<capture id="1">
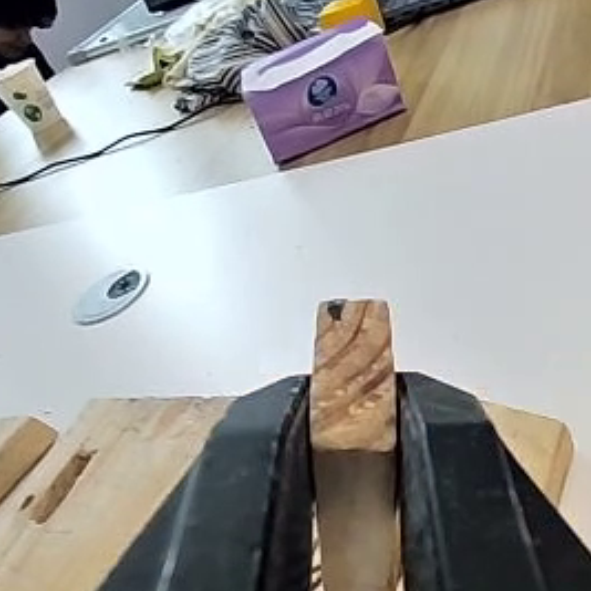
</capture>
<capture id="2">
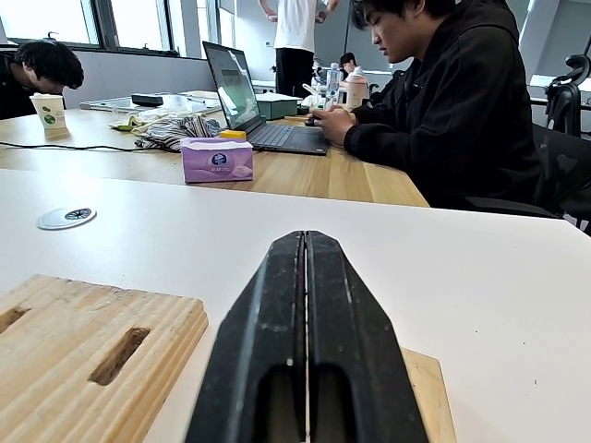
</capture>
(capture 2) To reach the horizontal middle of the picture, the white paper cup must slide right.
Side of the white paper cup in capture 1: left.
